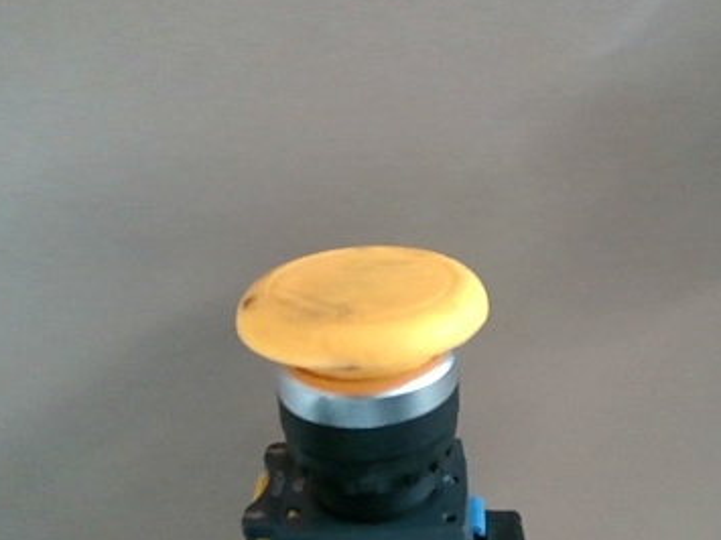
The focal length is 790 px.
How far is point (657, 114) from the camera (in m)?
0.239
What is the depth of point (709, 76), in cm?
23.7
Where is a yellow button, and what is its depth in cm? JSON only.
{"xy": [358, 315], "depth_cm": 11.8}
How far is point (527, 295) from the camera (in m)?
0.253
